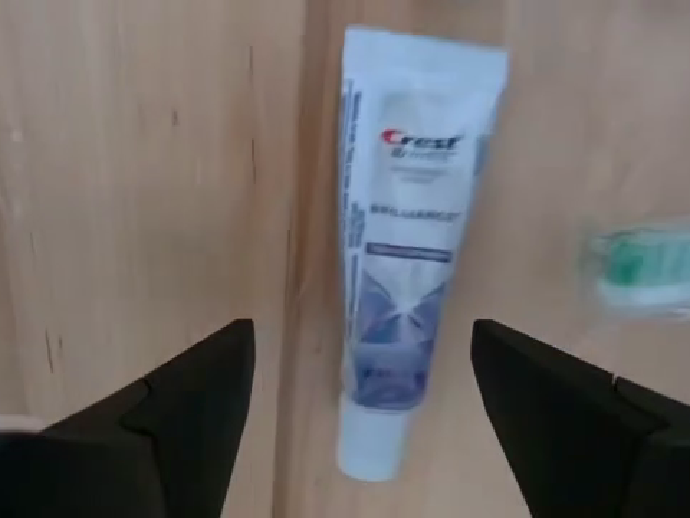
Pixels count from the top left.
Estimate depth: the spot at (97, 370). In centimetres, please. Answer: 11 cm
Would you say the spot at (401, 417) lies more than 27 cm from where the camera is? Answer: no
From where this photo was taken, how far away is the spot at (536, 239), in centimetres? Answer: 12 cm
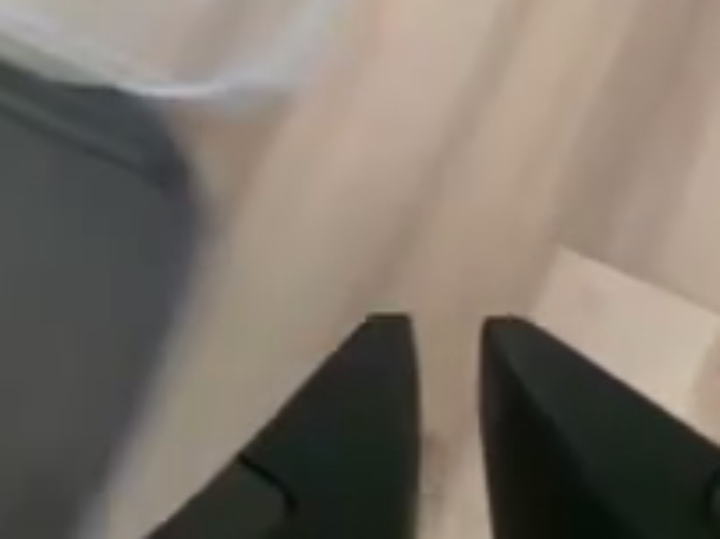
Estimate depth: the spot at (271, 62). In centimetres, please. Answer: 27 cm
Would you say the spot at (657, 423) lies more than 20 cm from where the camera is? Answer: no
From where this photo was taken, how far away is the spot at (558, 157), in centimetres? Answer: 27 cm
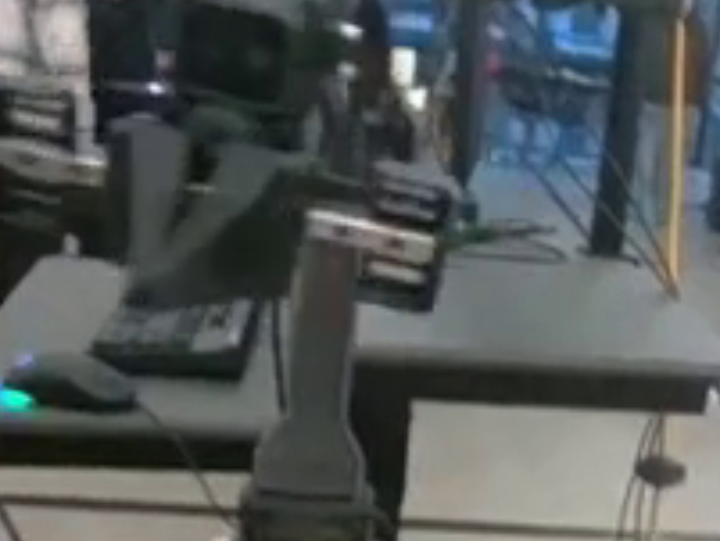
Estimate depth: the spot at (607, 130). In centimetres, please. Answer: 148 cm
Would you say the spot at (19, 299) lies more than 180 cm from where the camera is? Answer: no
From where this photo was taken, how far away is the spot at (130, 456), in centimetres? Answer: 107 cm
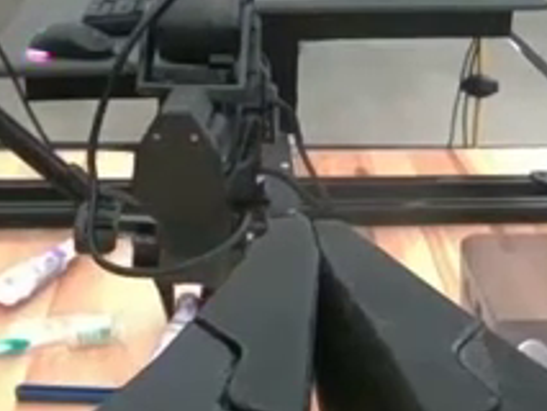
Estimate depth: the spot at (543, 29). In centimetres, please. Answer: 435 cm
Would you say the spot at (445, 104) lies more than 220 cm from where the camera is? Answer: yes
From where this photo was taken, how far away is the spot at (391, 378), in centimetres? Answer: 7 cm
